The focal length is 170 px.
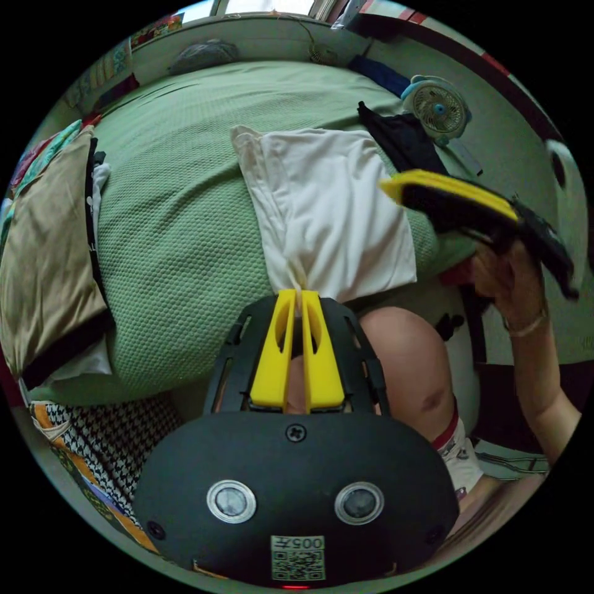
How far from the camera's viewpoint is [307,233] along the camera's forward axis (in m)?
0.22

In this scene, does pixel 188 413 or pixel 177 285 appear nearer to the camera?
pixel 177 285

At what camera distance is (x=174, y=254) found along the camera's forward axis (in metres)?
0.19

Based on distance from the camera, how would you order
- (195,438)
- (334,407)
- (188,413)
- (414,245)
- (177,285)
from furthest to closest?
1. (188,413)
2. (414,245)
3. (177,285)
4. (334,407)
5. (195,438)

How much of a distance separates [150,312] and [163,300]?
0.089ft

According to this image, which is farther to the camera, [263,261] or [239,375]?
[263,261]

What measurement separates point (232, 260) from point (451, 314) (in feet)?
4.54

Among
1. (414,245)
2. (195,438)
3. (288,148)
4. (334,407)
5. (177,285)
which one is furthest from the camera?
(414,245)

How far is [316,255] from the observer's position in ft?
0.71

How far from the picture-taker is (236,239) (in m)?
0.21

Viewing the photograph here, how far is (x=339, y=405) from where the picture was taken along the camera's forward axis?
0.06 m

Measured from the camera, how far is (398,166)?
0.28 meters

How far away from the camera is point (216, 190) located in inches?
8.15

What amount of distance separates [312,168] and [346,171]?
5.8cm

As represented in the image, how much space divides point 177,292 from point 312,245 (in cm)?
18.8

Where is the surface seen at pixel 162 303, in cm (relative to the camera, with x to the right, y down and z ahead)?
(-18.3, 0.3, 18.7)

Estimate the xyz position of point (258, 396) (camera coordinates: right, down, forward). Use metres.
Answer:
(-0.017, 0.039, 0.063)

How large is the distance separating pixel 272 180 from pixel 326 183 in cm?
8.7

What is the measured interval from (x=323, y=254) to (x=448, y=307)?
1241mm

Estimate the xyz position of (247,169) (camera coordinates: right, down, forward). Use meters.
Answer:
(-0.078, -0.196, 0.208)

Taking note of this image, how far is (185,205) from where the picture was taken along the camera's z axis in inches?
7.62

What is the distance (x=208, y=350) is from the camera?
0.696 ft

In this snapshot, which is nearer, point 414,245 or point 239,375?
point 239,375
